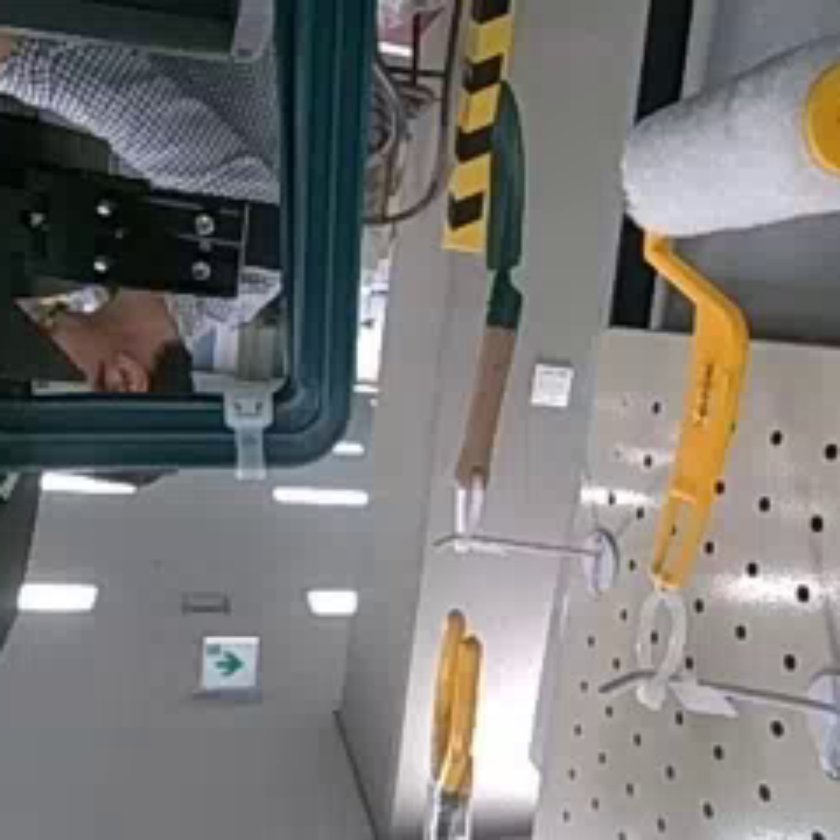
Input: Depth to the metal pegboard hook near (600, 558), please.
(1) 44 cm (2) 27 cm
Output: 1
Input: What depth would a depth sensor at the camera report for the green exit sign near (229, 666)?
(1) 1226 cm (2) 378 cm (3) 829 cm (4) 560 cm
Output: 2
